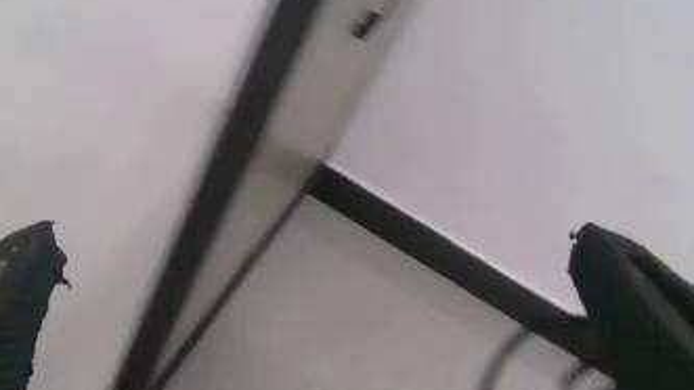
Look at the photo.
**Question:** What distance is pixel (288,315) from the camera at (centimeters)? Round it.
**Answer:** about 135 centimeters

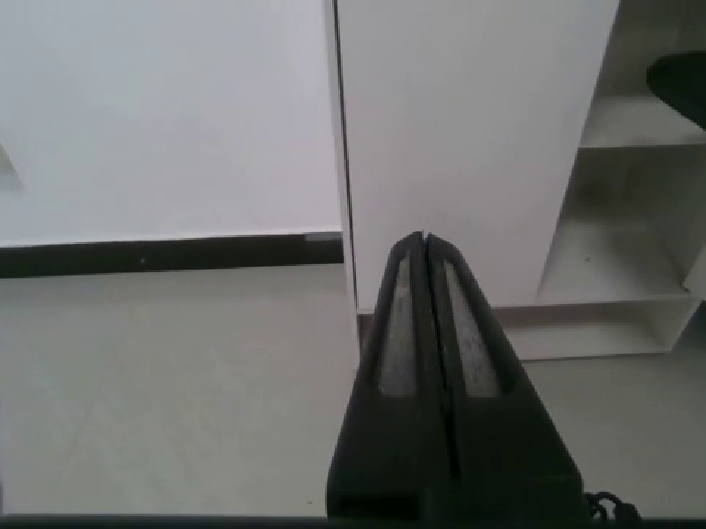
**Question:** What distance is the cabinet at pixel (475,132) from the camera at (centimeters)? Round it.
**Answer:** about 53 centimeters

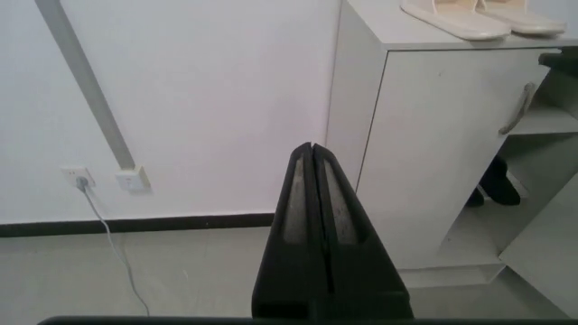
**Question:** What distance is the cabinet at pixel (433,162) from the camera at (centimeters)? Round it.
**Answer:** about 60 centimeters

